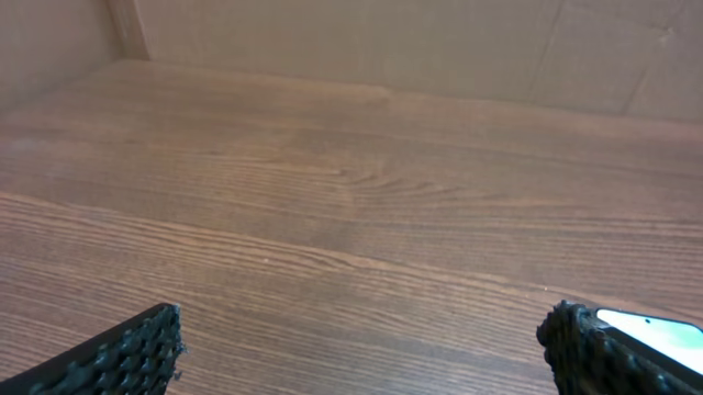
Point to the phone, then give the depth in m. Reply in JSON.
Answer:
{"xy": [659, 327], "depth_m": 0.257}

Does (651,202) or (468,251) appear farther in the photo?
(651,202)

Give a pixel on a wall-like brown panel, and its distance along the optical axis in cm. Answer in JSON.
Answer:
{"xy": [352, 44], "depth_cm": 57.2}

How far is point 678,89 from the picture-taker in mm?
521

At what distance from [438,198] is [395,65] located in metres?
0.294

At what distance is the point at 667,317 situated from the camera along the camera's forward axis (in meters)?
0.274

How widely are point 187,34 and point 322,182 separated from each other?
1.424 ft

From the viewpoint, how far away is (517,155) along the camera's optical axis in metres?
0.449

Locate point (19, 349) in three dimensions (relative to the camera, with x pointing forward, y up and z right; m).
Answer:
(0.239, -0.102, -0.225)

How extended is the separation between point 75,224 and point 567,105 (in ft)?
2.190

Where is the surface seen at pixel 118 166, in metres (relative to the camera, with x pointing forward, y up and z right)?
(0.404, 0.036, -0.268)

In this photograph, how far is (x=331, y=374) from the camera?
0.233 metres

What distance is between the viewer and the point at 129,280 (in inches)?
11.20

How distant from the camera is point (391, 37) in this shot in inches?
21.88

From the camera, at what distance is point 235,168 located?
1.338 ft

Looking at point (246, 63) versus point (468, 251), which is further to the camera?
point (246, 63)

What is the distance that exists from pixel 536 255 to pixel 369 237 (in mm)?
151

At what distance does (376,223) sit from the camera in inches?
13.62

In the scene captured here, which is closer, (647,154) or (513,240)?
(513,240)
